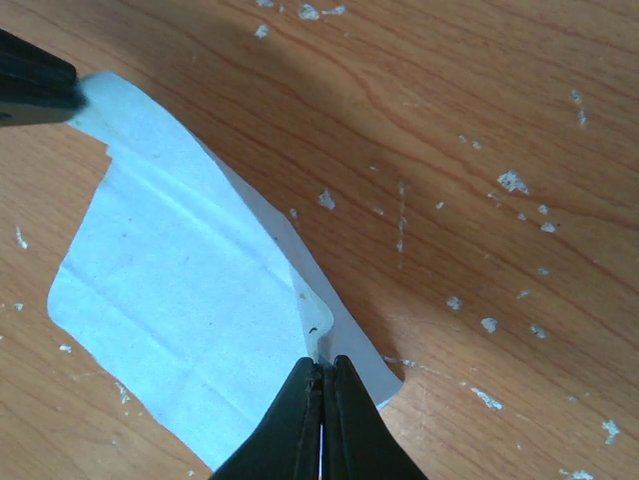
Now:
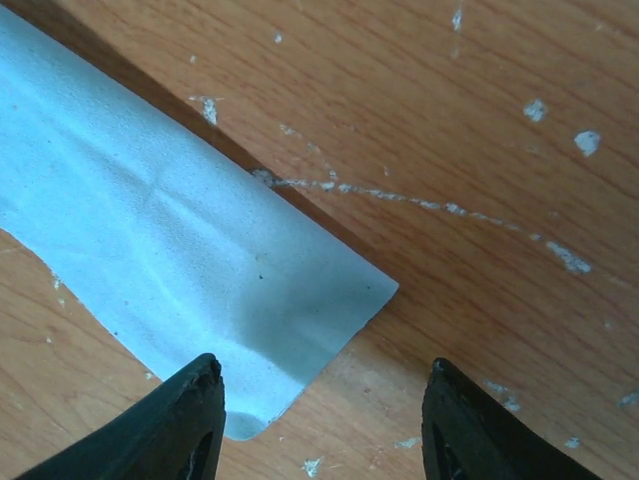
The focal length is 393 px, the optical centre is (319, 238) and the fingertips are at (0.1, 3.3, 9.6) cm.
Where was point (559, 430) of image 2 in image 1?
out of view
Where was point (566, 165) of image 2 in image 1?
[478, 339]
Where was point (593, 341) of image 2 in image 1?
[511, 458]
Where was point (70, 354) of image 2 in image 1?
[130, 453]
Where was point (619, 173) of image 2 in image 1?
[512, 345]
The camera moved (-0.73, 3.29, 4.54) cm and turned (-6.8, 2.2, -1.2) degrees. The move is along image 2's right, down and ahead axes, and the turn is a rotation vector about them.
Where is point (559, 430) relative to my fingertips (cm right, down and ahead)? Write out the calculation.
Same point in image 1: out of view, so can't triangulate
Estimated depth ≈ 9.5 cm
Right of the camera = (x - centre x) · depth / focal length = (559 - 319) · 9.5 / 393 = 5.8 cm
Down from the camera = (y - centre y) · depth / focal length = (430 - 238) · 9.5 / 393 = 4.6 cm
Offset = (right, down, depth) - fingertips = (5.8, 4.6, 9.5) - (0.1, 3.3, 9.6) = (5.7, 1.3, -0.1) cm
Between the fingers? no
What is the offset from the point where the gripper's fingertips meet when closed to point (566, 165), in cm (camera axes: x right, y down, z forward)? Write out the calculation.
Same point in image 1: (478, 339)
Lens distortion: small
Corrected for the turn = (478, 339) rotated by (6.8, -2.2, 1.2) degrees = (456, 292)
Disparity in y = 292 - 165 = 127 px
Pixels from centre = 292 - 238 = 54 px
Depth = (focal length · move down - pixels from centre · move ahead) / disparity = (393 · 3.29 - 54 · 4.54) / 127 = (1292.97 - 245.16) / 127 = 1047.81 / 127 = 8.3 cm
Right of the camera = (x - centre x) · depth / focal length = (566 - 319) · 8.3 / 393 = 5.2 cm
Down from the camera = (y - centre y) · depth / focal length = (165 - 238) · 8.3 / 393 = -1.5 cm
Offset = (right, down, depth) - fingertips = (5.2, -1.5, 8.3) - (0.1, 3.3, 9.6) = (5.1, -4.8, -1.3) cm
Between the fingers? no
